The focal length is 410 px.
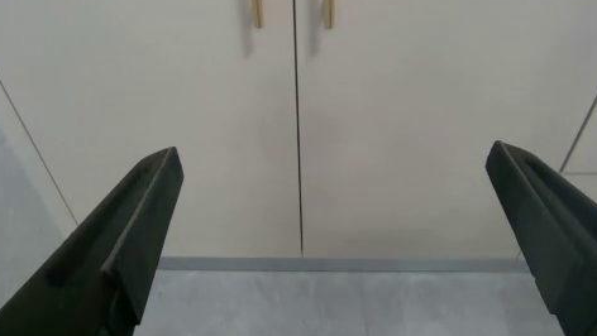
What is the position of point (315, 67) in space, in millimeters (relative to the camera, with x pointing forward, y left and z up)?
(481, -20, 118)

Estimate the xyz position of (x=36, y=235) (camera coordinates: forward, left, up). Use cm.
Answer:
(62.9, 40.9, -10.5)

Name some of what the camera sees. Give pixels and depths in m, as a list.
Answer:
- grey floor [320, 322]: 0.725 m

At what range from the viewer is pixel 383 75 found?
1.593 ft

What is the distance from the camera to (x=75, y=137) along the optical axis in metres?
0.552

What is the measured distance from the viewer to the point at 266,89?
19.69 inches

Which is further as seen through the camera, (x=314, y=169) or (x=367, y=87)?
(x=314, y=169)

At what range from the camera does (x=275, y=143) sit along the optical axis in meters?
0.552

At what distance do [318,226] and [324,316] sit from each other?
0.193 m

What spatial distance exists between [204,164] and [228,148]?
47 mm

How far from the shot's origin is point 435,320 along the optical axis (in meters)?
0.723

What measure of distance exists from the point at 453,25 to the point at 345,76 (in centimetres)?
13.1

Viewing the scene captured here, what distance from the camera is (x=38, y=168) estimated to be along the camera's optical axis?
1.938 ft

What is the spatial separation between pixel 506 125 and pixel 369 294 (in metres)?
0.403

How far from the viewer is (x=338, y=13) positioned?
1.447 ft

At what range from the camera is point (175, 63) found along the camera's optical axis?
0.482m

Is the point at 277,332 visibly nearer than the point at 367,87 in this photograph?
No

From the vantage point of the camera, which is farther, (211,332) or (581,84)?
(211,332)
